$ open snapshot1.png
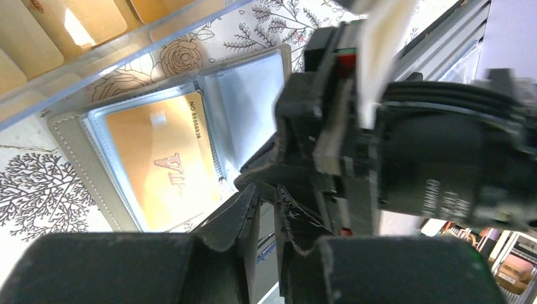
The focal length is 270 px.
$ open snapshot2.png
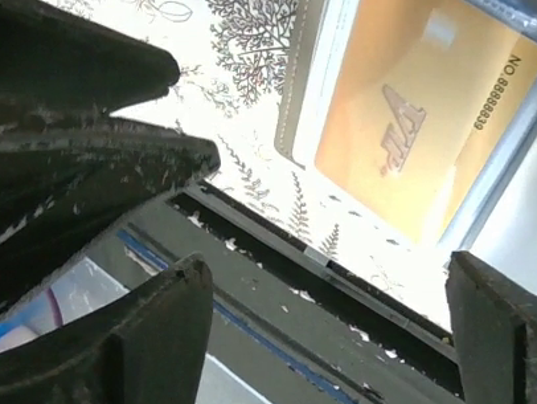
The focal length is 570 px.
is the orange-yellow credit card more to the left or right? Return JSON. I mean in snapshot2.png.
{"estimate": "right"}
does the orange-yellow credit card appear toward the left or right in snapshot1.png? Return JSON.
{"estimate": "left"}
